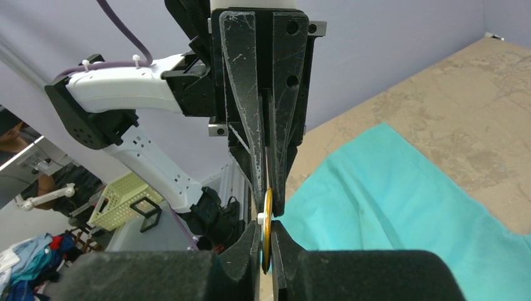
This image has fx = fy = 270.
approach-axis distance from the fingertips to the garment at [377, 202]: 226 millimetres
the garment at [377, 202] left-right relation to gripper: right
